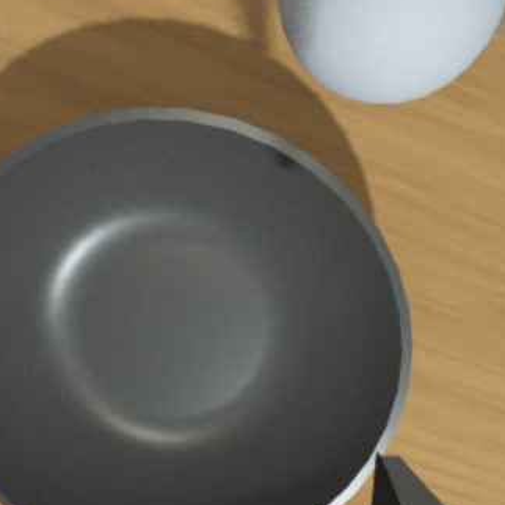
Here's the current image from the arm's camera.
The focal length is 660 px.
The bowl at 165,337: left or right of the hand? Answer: left
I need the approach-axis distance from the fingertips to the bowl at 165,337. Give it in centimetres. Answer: Roughly 10.1 centimetres ahead of the tips.
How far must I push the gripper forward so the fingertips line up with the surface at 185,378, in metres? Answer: 0.100 metres ahead.
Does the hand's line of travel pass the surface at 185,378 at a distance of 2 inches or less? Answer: yes
